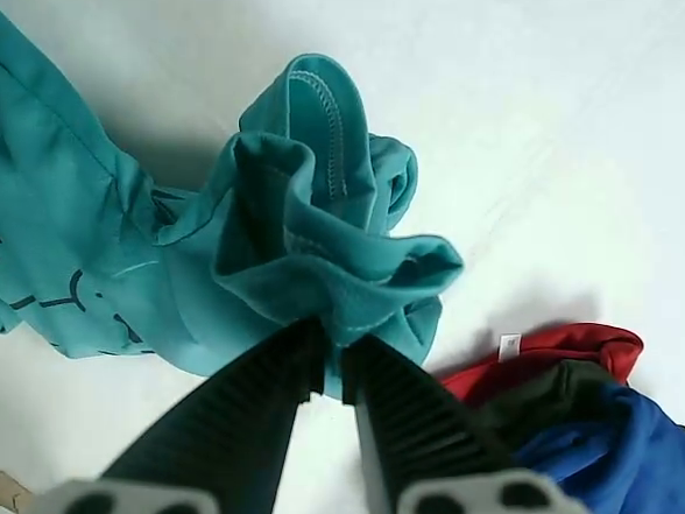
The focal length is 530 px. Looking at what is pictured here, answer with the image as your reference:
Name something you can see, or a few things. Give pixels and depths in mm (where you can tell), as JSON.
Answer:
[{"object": "dark shirt", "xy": [543, 396], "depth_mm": 287}, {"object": "teal shirt", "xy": [310, 216]}, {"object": "red shirt", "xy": [555, 349], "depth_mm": 330}, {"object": "blue shirt", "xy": [625, 448], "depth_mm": 258}]

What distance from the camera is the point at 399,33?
0.293m

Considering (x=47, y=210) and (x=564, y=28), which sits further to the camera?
(x=564, y=28)

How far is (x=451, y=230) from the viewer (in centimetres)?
31.6

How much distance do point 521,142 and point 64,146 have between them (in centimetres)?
24.9

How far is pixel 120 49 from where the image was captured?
255mm

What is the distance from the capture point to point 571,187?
33.6 centimetres

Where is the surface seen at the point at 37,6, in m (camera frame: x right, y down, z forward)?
(-0.141, -0.116, 0.244)

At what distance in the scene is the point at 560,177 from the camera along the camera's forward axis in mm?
333

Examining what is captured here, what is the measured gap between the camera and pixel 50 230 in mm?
233

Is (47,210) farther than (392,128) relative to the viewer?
No

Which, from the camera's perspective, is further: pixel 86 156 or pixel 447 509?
pixel 86 156

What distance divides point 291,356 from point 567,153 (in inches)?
10.87

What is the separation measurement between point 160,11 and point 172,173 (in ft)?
0.257

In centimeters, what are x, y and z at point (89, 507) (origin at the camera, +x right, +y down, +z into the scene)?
(-3.4, 3.4, 7.2)

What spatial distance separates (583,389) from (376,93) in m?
0.196

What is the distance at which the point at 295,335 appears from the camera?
12.9 cm

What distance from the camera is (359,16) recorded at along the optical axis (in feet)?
0.937
